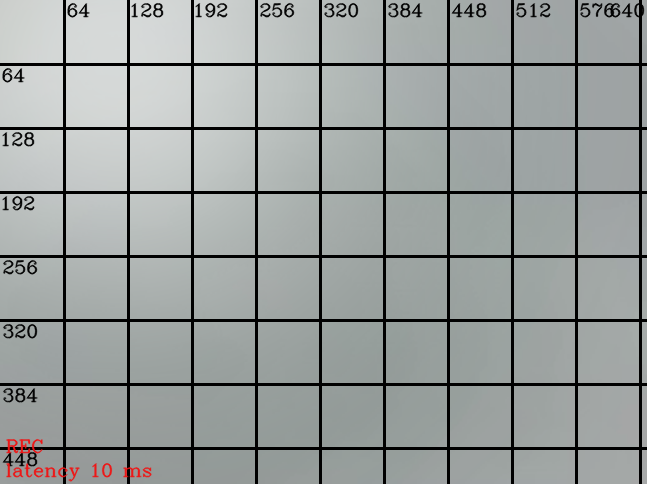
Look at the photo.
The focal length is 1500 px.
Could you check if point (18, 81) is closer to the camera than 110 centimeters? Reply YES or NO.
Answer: YES
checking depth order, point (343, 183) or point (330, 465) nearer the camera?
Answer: point (330, 465)
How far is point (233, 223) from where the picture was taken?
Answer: 47.3 centimeters
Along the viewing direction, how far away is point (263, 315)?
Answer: 45.1 centimeters
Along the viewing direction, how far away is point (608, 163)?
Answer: 48.6 centimeters
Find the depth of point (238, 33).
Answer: 52.7 centimeters
